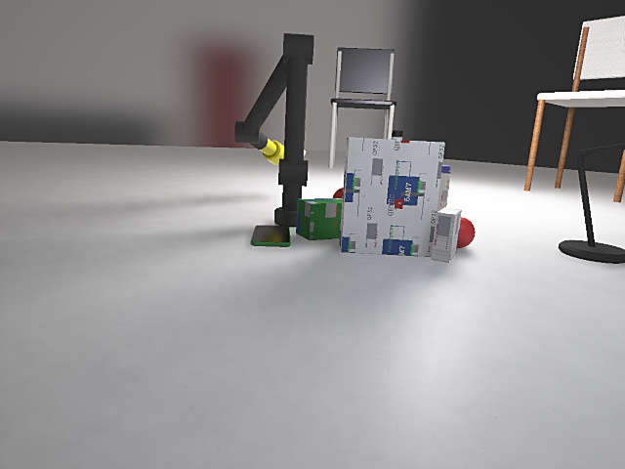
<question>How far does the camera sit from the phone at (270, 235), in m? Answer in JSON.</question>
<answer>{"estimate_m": 0.837}</answer>
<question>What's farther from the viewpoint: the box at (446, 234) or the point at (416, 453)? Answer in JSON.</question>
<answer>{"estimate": "box at (446, 234)"}</answer>
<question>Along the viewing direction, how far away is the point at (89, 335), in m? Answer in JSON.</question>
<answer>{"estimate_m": 0.419}</answer>
